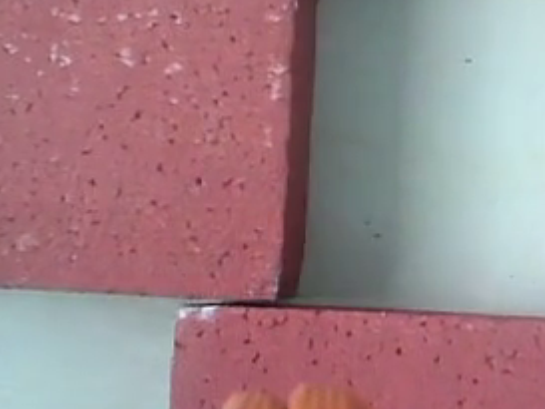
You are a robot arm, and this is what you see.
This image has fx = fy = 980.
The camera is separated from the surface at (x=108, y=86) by 27.2 cm.
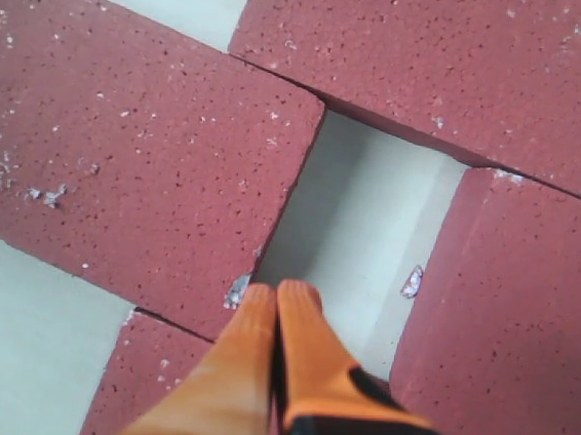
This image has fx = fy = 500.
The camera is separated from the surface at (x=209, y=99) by 22.2 cm.
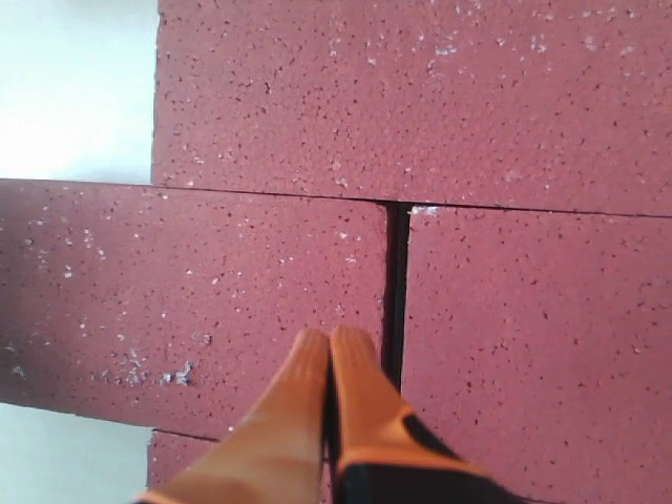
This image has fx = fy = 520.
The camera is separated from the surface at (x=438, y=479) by 6.4 cm.
